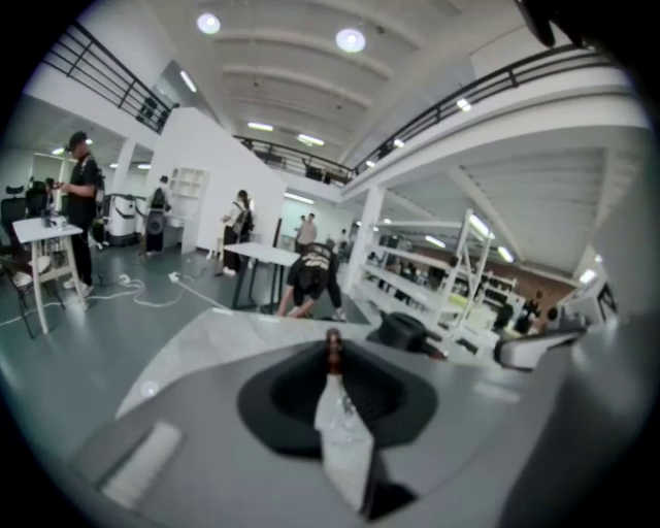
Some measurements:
Q: Checking: how far is the point at <468, 192> from my camera right now? Roughly is fine. Use a full sentence.
A: The point at <468, 192> sits 6 feet from the camera.
Q: Pick the farther one: the point at <312, 299> or the point at <288, 237>. Use a full sentence.
A: Of the point at <312, 299> and the point at <288, 237>, the camera is farther from the point at <288, 237>.
Q: how far away is the point at <303, 124> from the point at <288, 237>
Roughly is fine. Use a full sentence.
A: In the real scene, the point at <288, 237> and the point at <303, 124> are separated by 18 feet, point to point.
Q: When you look at this picture and think about how far things are from the camera, which would you say is nearer, the point at <206, 277> or the point at <303, 124>? Use a full sentence.
A: For the point at <206, 277> versus the point at <303, 124>, closer to the camera is the point at <206, 277>.
Q: closer one? the point at <307, 200> / the point at <395, 176>
Use a full sentence.
A: Checking the point at <307, 200> against the point at <395, 176>, the one with less depth is the point at <395, 176>.
Q: What is the distance between the point at <468, 192> and the point at <312, 299>, measured point to point? Roughly is fine. Use a full sentence.
A: Going straight from the point at <468, 192> to the point at <312, 299> covers 9 feet.
